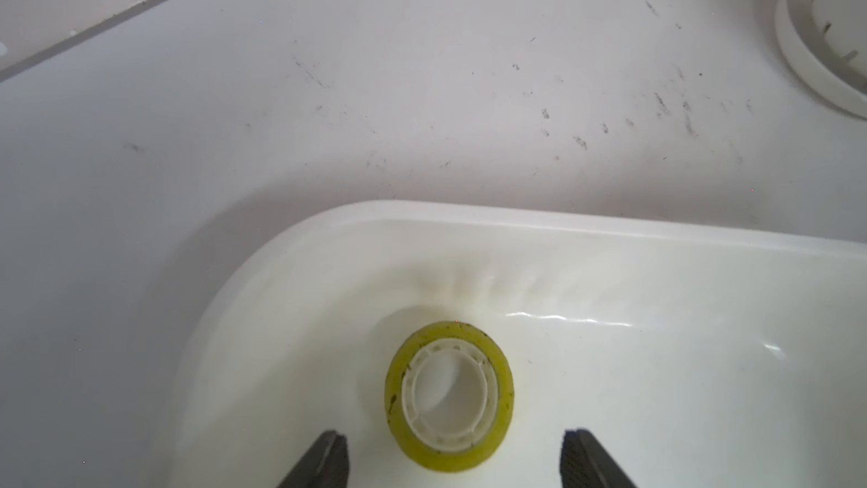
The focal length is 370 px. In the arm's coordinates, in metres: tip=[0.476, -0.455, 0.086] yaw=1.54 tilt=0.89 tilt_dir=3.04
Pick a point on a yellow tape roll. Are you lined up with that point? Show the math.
Yellow tape roll: at (450, 438)
Going straight down, the gripper lands at: (445, 435)
Error right in the picture ≈ 0.002 m
Error up in the picture ≈ -0.001 m
Picture right, in the arm's axes = (cos(yaw), sin(yaw)) = (cos(1.54), sin(1.54)) = (0.031, 1.000)
Picture up, in the arm's axes = (-sin(yaw), cos(yaw)) = (-1.000, 0.031)
Move = error right · picture right + error up · picture up = 0.002 · (0.031, 1.000) + (-0.001) · (-1.000, 0.031) = (0.001, 0.002) m
Target = tip + move = (0.476, -0.455) + (0.001, 0.002) = (0.477, -0.453) m
Length of the move = √(0.001² + 0.002²) = 0.002 m
Lined up (within 0.02 m)? 0.002 < 0.02, so yes
